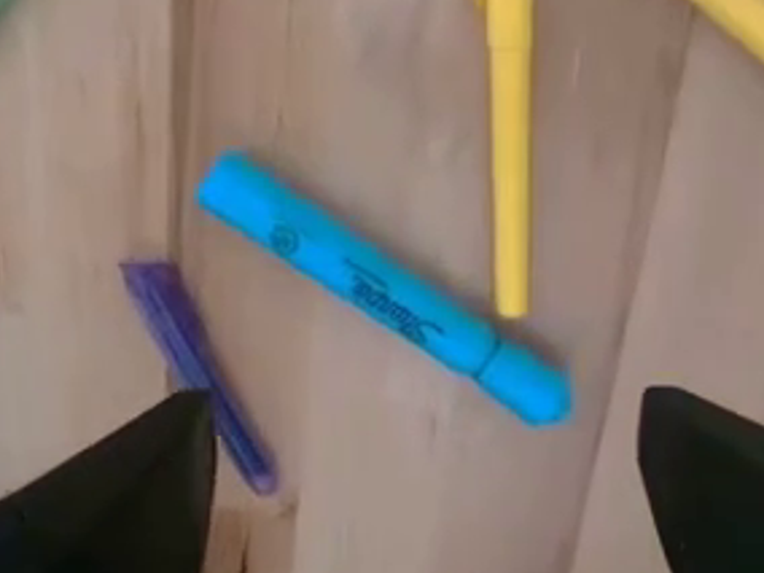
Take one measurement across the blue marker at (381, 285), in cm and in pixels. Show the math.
True size ≈ 12.1 cm
Edge pixels: (207, 169), (568, 409)
Size in the image = √((568 - 207)² + (409 - 169)²) = 433 px
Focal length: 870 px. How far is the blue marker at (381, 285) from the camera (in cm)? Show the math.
Distance from the camera = focal length × true size / size in the image = 870 × 12.1 / 433 = 24.3 cm
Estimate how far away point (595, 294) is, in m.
0.247
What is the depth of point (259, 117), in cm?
24.6
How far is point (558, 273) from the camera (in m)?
0.247
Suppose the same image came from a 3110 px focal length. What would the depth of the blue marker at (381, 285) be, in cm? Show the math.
Distance from the camera = focal length × true size / size in the image = 3110 × 12.1 / 433 = 86.9 cm
